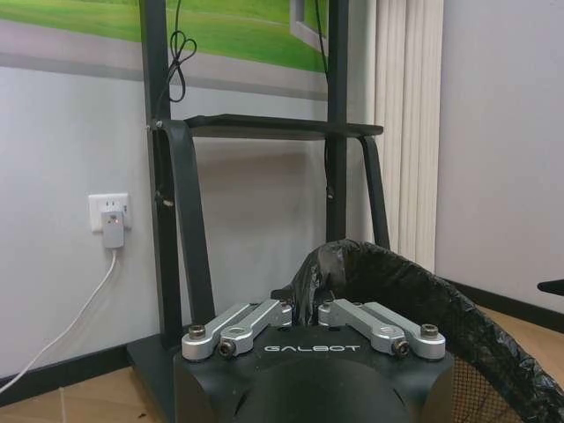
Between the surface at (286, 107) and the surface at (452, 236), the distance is 776 mm.
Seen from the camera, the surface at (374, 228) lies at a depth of 935 mm.
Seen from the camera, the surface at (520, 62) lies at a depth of 1052 mm.
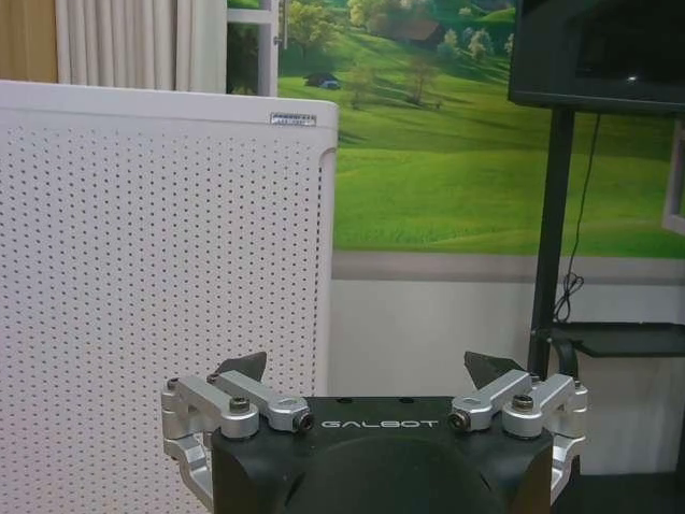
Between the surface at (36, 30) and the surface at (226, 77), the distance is 416 mm.
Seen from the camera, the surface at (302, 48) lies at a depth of 1156 mm.
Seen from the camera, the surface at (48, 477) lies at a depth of 698 mm.
